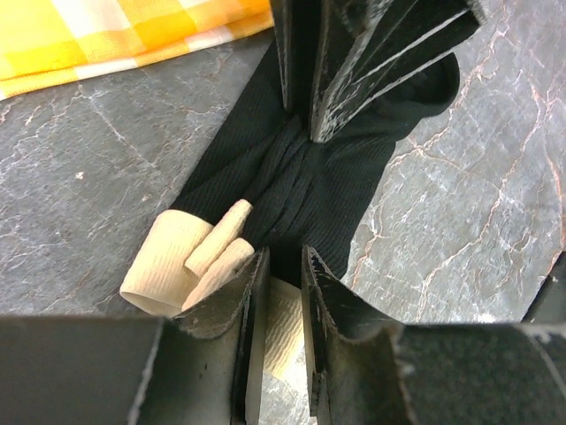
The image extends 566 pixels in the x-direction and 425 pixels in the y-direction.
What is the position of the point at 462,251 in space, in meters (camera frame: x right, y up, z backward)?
(0.112, -0.024, -0.223)

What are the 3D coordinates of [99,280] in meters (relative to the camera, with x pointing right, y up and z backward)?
(-0.073, -0.026, -0.133)

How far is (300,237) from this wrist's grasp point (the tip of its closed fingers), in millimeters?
12

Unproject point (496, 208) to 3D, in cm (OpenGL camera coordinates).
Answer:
(15.0, 0.4, -24.7)

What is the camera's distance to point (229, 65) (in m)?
0.176

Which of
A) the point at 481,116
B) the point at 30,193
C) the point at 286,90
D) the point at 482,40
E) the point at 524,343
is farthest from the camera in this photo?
the point at 482,40

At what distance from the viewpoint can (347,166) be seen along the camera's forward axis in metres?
0.176

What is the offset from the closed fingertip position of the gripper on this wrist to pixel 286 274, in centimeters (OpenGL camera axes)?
(0.1, -0.8, 0.0)

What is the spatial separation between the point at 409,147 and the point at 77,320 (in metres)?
0.217

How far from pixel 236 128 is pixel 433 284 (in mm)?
145

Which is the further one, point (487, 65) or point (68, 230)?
point (487, 65)

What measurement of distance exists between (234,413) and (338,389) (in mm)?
29

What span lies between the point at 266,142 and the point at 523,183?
220 mm

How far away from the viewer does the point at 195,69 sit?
0.167 meters

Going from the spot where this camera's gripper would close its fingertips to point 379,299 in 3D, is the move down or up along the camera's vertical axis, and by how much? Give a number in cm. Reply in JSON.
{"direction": "down", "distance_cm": 2.8}

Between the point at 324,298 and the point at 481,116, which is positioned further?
the point at 481,116

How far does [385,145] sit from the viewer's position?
19.2 cm

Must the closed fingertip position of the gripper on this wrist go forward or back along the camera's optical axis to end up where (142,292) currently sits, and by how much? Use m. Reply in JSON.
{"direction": "back", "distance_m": 0.023}

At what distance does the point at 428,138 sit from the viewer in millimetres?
229

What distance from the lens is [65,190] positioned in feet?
0.440

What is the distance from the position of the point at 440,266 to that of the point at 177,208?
159 millimetres

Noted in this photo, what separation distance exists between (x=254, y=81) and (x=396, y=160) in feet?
0.323

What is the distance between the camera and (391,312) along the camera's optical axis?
189 millimetres

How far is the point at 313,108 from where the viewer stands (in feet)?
0.476

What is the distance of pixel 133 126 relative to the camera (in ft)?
0.491

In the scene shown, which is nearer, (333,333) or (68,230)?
(333,333)

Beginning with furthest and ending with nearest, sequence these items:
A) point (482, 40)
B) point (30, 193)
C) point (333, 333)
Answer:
point (482, 40), point (30, 193), point (333, 333)
